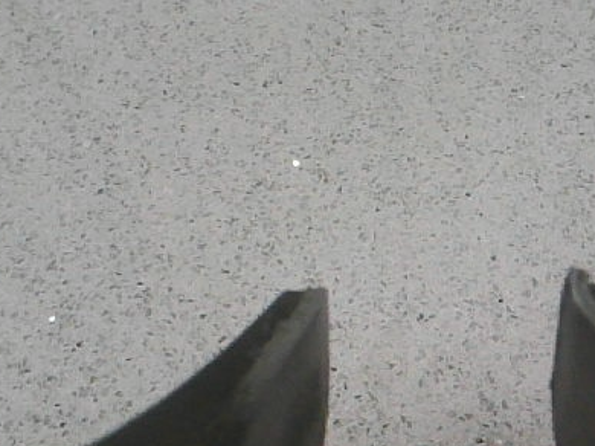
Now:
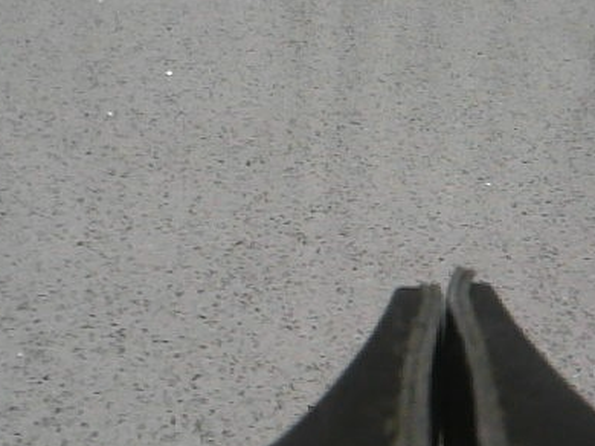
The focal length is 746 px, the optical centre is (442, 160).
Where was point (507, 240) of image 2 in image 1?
[539, 167]
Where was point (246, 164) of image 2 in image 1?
[263, 85]
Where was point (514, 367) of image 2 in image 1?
on the gripper
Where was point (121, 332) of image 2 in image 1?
[148, 291]
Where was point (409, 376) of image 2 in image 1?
on the gripper
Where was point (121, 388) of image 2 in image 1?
[153, 353]
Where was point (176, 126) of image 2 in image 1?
[188, 40]
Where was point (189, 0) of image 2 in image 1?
out of view
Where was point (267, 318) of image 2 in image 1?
[290, 271]
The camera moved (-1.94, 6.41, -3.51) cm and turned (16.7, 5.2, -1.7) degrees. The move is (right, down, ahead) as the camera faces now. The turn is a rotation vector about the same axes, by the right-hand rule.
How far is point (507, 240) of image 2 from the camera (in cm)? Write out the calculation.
In image 1: (539, 167)
Lens distortion: small
Corrected for the turn = (539, 167) rotated by (-16.7, -5.2, 1.7) degrees = (470, 393)
Disparity in y = 393 - 240 = 153 px
Pixels from centre = 393 - 160 = 233 px
Depth = (focal length * move down - pixels from centre * move ahead) / disparity = (746 * 6.41 - 233 * (-3.51)) / 153 = (4781.86 - (-817.83)) / 153 = 5599.69 / 153 = 36.6 cm
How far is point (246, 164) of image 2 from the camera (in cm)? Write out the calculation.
In image 1: (263, 85)
Lens distortion: small
Corrected for the turn = (263, 85) rotated by (-16.7, -5.2, 1.7) degrees = (186, 299)
Disparity in y = 299 - 164 = 135 px
Pixels from centre = 299 - 160 = 139 px
Depth = (focal length * move down - pixels from centre * move ahead) / disparity = (746 * 6.41 - 139 * (-3.51)) / 135 = (4781.86 - (-487.89)) / 135 = 5269.75 / 135 = 39.0 cm
